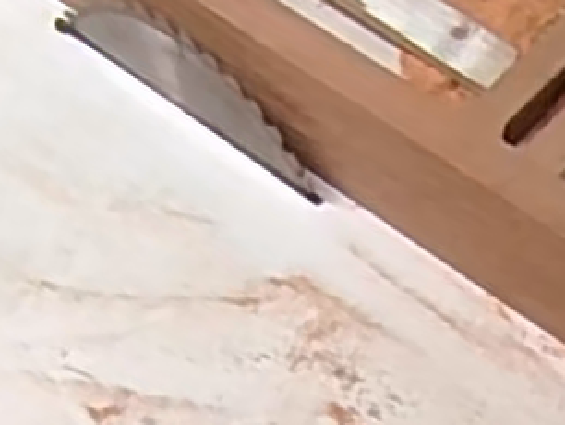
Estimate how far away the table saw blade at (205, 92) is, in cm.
73.9
